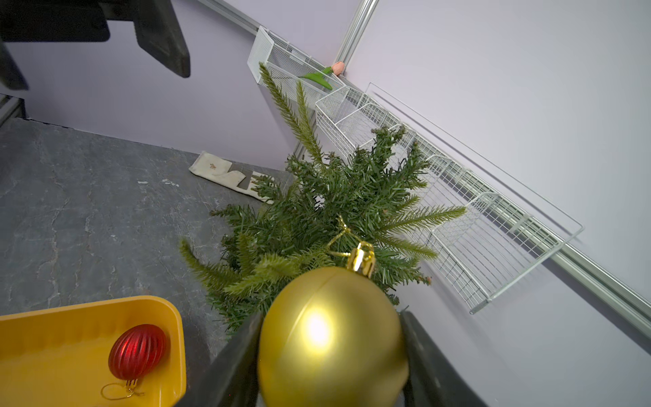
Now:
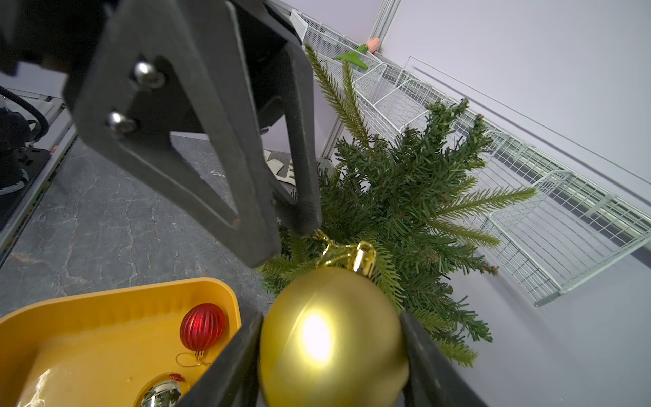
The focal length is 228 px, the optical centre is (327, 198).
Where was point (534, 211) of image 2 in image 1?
[471, 227]
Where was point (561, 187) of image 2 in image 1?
[491, 207]
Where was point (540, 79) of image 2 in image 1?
[475, 113]
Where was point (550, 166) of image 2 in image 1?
[483, 188]
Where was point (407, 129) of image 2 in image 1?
[357, 149]
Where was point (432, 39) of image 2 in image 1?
[389, 69]
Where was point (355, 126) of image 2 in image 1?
[310, 143]
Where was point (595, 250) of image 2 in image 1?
[518, 262]
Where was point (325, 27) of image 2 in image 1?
[292, 47]
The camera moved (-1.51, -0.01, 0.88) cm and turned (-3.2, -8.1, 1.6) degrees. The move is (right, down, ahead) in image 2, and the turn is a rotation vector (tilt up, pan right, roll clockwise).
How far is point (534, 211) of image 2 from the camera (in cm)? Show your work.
In image 1: (471, 227)
Lens distortion: small
Corrected for the turn = (471, 227) rotated by (3.2, 8.1, -1.6) degrees = (521, 212)
Parallax in x = 521 - 534 = -13 px
Pixels from centre = 521 - 327 = 194 px
Depth = (focal length · move right - pixels from centre · move ahead) / parallax = (228 · (-1.51) - 194 · 0.88) / (-13) = (-344.28 - 170.72) / (-13) = -515 / (-13) = 39.6 cm
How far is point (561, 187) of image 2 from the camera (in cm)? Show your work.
In image 1: (491, 207)
Lens distortion: small
Corrected for the turn = (491, 207) rotated by (3.2, 8.1, -1.6) degrees = (546, 189)
Parallax in x = 546 - 561 = -15 px
Pixels from centre = 546 - 327 = 219 px
Depth = (focal length · move right - pixels from centre · move ahead) / parallax = (228 · (-1.51) - 219 · 0.88) / (-15) = (-344.28 - 192.72) / (-15) = -537 / (-15) = 35.8 cm
